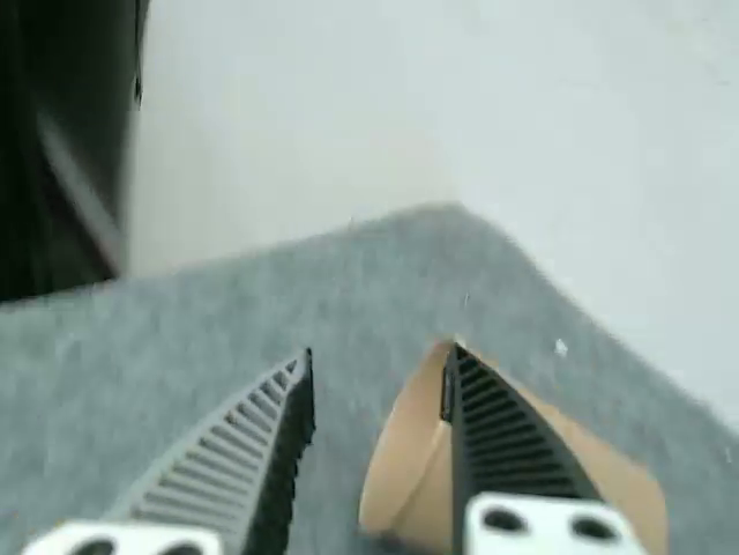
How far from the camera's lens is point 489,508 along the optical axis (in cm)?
7.4

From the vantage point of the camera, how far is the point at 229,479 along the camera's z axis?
8.5cm

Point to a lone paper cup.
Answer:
(404,474)

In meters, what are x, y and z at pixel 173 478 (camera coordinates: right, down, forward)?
(-0.030, 0.033, 0.084)

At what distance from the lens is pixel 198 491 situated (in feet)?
0.27

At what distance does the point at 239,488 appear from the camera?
0.272 feet

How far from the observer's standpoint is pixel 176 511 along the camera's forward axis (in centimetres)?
7.8

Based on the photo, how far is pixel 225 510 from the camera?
79mm

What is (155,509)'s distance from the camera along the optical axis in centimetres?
7.8

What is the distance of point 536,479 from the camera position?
0.09 meters
